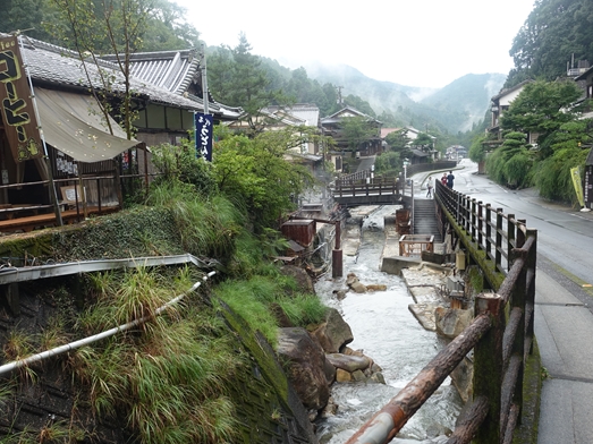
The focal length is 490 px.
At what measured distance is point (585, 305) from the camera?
27.0 feet

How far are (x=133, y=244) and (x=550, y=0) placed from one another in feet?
233

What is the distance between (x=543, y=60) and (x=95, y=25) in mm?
65325

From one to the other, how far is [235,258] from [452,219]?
1065 centimetres

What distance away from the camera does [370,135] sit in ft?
213

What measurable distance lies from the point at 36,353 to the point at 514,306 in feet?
15.9

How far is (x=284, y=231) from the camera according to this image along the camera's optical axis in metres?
21.8

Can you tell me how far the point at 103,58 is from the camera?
20897 millimetres

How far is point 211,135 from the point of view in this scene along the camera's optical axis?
555 inches

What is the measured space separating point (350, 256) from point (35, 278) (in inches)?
993

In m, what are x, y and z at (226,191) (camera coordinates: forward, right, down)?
(14.92, -2.11, -0.90)

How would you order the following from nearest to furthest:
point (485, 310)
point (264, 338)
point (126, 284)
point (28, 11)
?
point (485, 310) → point (126, 284) → point (264, 338) → point (28, 11)

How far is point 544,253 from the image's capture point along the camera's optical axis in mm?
14769

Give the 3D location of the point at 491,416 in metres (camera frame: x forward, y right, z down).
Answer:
(2.28, 0.91, 0.91)

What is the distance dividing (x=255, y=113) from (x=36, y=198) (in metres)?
22.6

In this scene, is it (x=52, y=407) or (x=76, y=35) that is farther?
(x=76, y=35)

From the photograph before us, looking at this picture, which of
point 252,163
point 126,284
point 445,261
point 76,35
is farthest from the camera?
point 445,261

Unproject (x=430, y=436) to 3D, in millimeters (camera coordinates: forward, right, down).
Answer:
(9322, 2547, 4090)

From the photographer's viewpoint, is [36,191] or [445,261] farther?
[445,261]

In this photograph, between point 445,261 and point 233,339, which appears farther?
point 445,261

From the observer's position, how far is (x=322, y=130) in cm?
5909

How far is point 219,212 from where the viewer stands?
12.3 m

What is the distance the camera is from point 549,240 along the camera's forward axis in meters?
17.5
